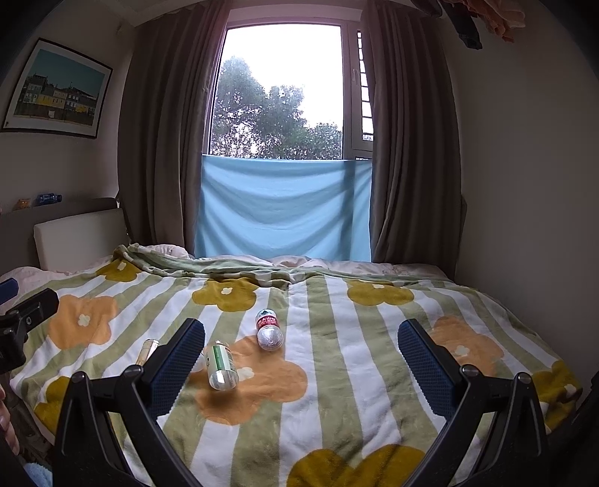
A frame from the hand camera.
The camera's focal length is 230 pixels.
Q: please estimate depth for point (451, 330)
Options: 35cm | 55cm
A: 55cm
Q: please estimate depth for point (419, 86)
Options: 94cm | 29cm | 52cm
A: 94cm
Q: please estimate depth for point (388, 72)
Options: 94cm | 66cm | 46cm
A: 94cm
